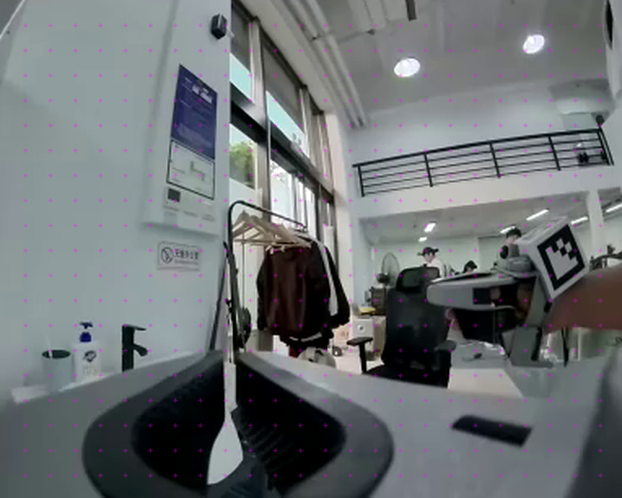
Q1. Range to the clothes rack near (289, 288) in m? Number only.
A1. 1.78

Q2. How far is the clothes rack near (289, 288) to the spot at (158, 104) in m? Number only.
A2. 1.42

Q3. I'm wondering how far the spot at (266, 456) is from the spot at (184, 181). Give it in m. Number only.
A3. 1.06

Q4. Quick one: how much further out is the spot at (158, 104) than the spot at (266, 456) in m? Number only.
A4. 0.71

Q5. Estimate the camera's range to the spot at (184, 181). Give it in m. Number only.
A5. 0.93

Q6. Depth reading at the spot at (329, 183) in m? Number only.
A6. 4.64

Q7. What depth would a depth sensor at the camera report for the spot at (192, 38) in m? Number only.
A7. 0.98

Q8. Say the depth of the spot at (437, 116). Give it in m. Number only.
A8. 5.05

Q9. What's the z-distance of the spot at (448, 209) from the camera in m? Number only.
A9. 5.04

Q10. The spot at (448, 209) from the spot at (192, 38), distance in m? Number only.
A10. 5.31

